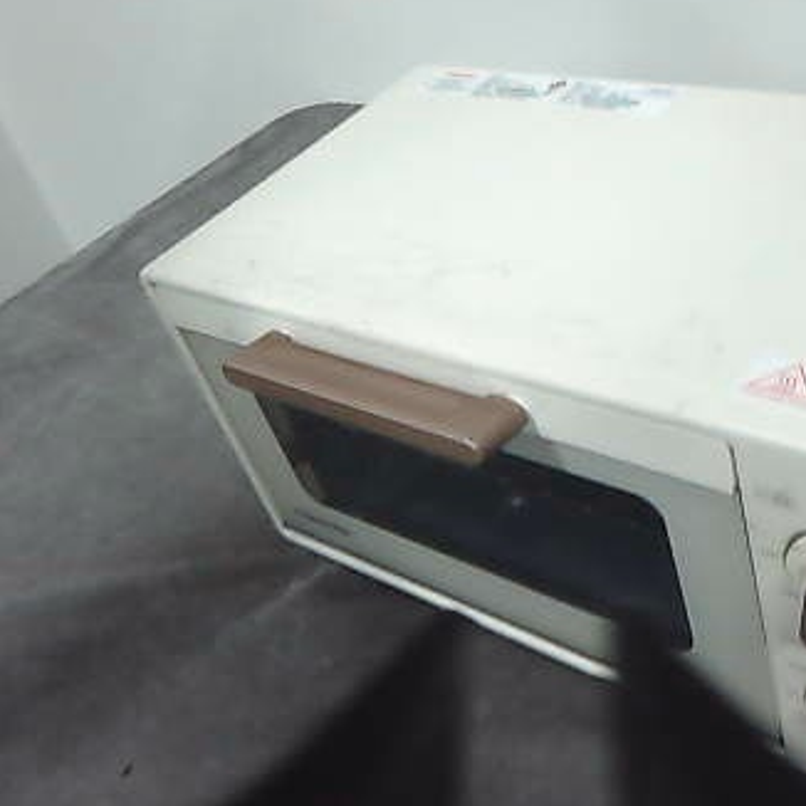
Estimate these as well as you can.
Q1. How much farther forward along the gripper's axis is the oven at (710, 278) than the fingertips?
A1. 27.5 cm more.

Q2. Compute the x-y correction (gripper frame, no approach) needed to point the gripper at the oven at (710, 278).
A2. Go 6.3 cm to the right and 3.8 cm down.

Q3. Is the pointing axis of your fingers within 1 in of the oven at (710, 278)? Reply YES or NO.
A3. NO

